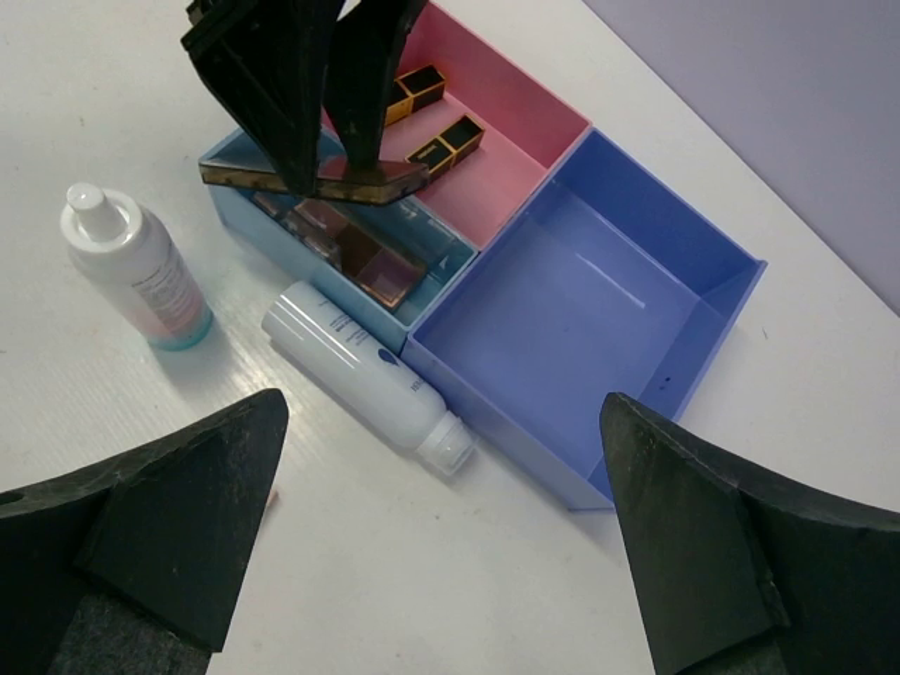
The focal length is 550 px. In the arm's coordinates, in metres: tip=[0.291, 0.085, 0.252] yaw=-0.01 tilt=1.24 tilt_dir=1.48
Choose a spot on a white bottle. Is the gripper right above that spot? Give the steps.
White bottle: pixel (123, 249)
Spot straight below the gripper: (371, 483)
Gap right in the picture: about -0.129 m
Gap up in the picture: about 0.087 m
Picture right, in the arm's axes = (cos(yaw), sin(yaw)) = (cos(-0.01), sin(-0.01)) = (1.000, -0.010)
Picture up, in the arm's axes = (-sin(yaw), cos(yaw)) = (0.010, 1.000)
Move = gap right * picture right + gap up * picture up = -0.129 * (1.000, -0.010) + 0.087 * (0.010, 1.000) = (-0.128, 0.088) m
Goal = tip + move = (0.291, 0.085) + (-0.128, 0.088) = (0.163, 0.173) m
Distance to move = sqrt((-0.128)^2 + 0.088^2) = 0.155 m
Lined up (within 0.02 m)? 0.155 >= 0.02, so no
